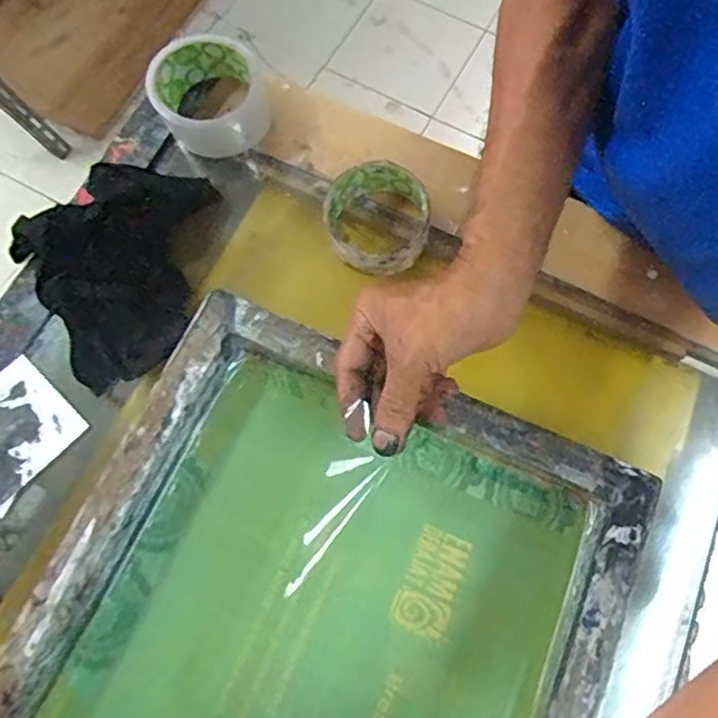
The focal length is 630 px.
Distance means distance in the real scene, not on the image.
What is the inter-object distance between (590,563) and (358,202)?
334 millimetres

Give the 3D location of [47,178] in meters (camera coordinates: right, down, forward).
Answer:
(-0.662, -0.397, 1.429)

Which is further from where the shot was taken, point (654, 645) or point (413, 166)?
point (413, 166)

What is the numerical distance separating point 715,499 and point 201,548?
37.9cm

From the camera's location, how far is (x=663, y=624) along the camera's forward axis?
1.465ft

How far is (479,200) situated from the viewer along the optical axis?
1.192ft

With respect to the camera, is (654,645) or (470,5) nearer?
(654,645)

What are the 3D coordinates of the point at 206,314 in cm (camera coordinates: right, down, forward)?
(-10.8, -3.5, 47.7)

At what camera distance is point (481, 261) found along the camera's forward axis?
356 millimetres

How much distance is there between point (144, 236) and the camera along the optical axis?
51.8 cm

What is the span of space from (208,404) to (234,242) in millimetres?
155

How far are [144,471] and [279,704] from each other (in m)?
0.176

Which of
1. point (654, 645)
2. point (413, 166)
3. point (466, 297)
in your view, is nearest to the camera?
point (466, 297)

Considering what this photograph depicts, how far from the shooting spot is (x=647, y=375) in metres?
0.525

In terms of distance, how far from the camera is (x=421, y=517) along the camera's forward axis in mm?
471

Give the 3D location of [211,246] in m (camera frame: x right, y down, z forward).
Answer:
(-0.126, -0.100, 0.563)

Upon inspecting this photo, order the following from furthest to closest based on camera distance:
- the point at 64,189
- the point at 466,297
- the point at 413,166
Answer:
the point at 64,189
the point at 413,166
the point at 466,297

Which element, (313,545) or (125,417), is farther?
(125,417)

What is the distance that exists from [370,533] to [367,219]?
0.254m

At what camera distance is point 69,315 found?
51.1 centimetres

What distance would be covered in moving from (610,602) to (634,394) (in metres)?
0.186

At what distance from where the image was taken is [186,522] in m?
0.476

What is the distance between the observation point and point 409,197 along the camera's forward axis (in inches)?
20.44
